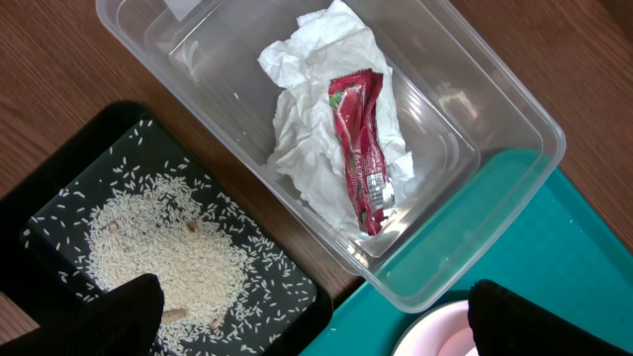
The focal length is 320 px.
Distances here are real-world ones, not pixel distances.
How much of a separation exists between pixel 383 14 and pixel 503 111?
5.63 inches

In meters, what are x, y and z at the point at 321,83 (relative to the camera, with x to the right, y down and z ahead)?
(0.003, -0.083, 0.280)

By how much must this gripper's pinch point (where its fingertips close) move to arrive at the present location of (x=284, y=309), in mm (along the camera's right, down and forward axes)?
(-33, 97, 227)

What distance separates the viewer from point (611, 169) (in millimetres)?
368

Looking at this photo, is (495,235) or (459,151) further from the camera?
(459,151)

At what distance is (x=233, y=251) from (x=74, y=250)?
147 millimetres

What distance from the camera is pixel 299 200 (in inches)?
11.73

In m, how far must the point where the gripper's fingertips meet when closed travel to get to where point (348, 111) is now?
0.20

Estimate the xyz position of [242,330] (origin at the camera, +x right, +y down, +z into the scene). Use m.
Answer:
(-0.075, 0.150, 0.317)

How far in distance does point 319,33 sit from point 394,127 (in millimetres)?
114

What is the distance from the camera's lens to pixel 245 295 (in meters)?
0.32

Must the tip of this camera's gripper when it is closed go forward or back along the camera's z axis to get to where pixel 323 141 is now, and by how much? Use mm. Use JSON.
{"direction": "forward", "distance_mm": 178}

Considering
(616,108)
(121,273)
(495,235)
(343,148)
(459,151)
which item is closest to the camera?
(495,235)

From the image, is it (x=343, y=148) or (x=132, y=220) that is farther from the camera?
(x=132, y=220)

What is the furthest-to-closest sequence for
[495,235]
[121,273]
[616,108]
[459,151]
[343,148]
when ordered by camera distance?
[616,108]
[459,151]
[121,273]
[343,148]
[495,235]

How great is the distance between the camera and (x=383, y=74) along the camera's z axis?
26.4 cm

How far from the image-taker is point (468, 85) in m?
0.28

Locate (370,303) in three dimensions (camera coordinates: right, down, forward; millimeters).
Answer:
(54, 128, 331)

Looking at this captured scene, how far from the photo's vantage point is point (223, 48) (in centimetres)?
31.2

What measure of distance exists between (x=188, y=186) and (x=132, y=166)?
0.06 meters

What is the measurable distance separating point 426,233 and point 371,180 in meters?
0.11

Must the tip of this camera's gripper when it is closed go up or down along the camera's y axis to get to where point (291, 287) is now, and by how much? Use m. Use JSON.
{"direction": "down", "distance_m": 0.075}

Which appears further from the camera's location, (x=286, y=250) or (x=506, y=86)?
(x=286, y=250)

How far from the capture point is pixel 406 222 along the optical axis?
1.093 ft

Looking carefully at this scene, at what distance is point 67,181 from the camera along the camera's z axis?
296 mm

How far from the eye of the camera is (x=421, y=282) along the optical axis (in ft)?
0.88

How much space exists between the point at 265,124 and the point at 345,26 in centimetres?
12.0
